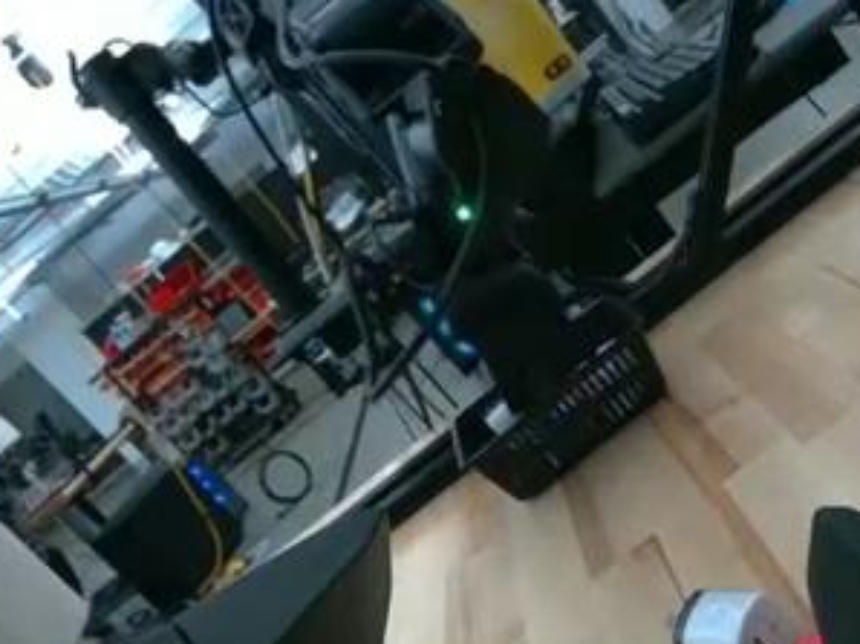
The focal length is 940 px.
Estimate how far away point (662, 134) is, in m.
1.02
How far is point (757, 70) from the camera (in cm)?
97.8
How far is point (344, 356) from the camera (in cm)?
118.2
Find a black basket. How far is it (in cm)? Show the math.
Location: (610, 394)
Endpoints: (517, 496), (643, 327)
Size in the image = √((643 - 517)² + (496 - 327)²) = 211 px
Physical size ≈ 14.0 cm
Distance = focal length · physical size / size in the image = 940 · 14.0 / 211 = 62.4 cm
